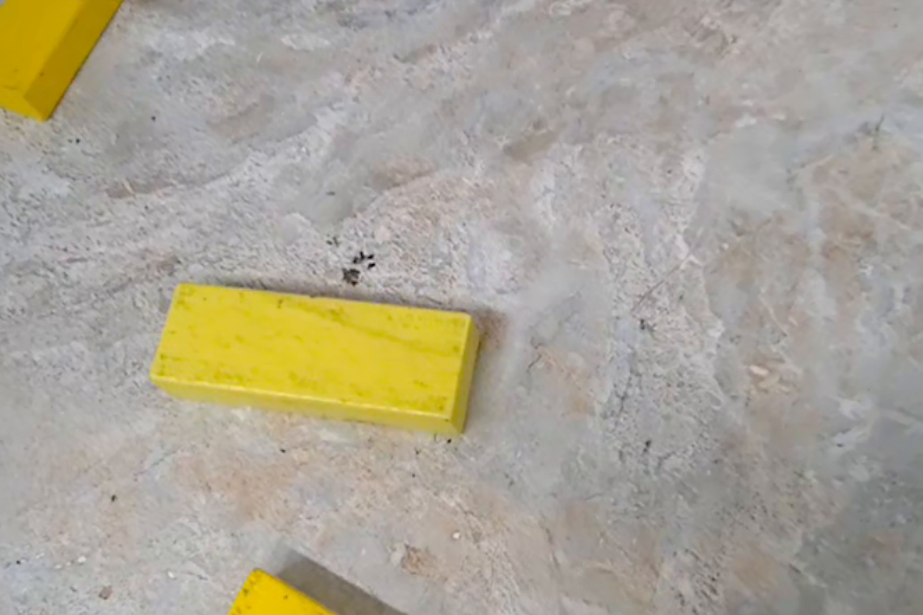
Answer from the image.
Measured across, the yellow block at (365, 361) comes to 31 mm.
The yellow block at (365, 361) sits 261 mm from the camera.
The longest side of the yellow block at (365, 361) is approximately 93 mm.
